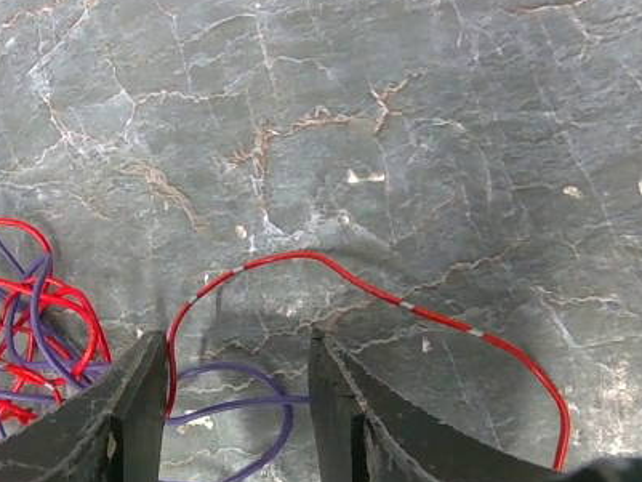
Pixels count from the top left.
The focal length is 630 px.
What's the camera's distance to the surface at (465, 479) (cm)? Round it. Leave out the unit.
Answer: 7
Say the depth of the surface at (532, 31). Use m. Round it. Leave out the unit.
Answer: 0.14
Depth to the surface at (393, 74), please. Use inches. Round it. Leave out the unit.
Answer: 6
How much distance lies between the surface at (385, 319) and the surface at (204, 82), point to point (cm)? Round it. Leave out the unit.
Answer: 8
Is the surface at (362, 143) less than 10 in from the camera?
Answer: yep
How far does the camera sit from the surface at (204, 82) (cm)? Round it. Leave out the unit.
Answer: 16
